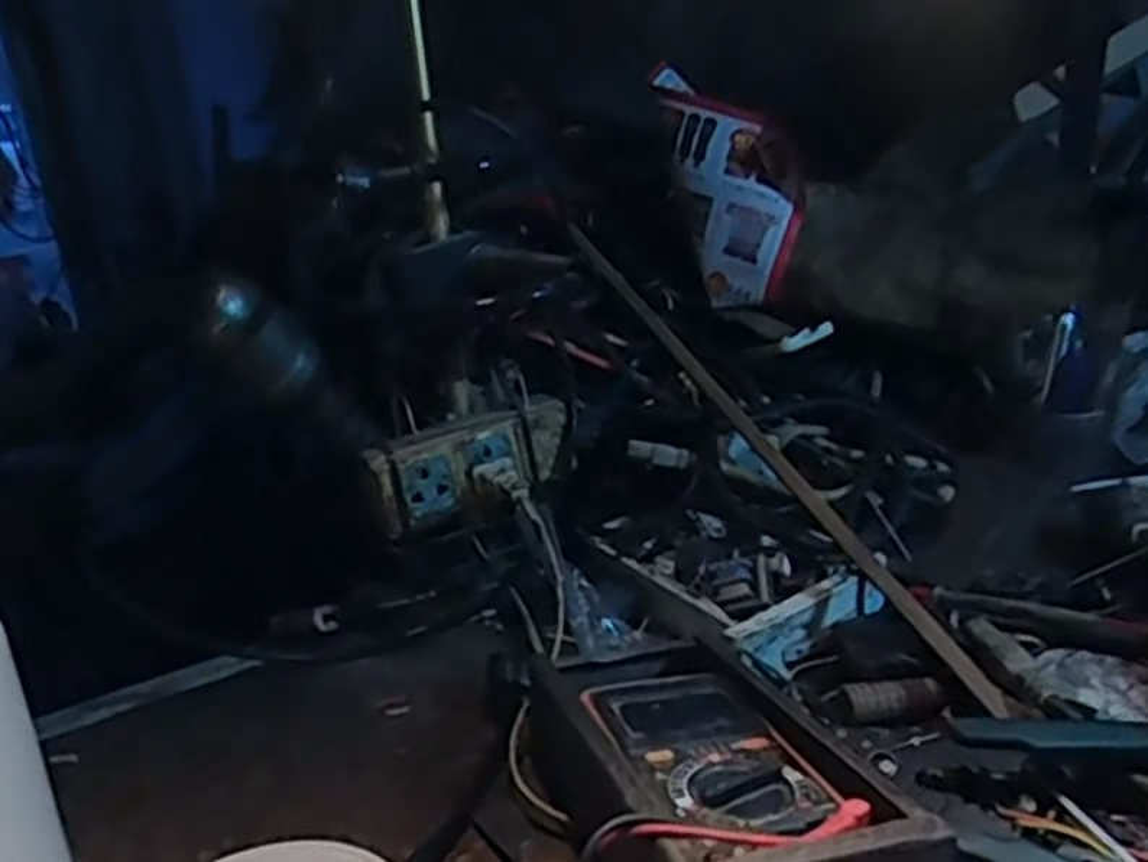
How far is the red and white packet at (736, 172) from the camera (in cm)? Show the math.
Endpoints: (666, 64), (735, 309)
Physical size ≈ 20.2 cm
Apparent size = √((735 − 666)² + (309 − 64)²) = 255 px
Focal length ≈ 1020 px
Distance from the camera = focal length × physical size ÷ apparent size = 1020 × 20.2 ÷ 255 = 80.8 cm
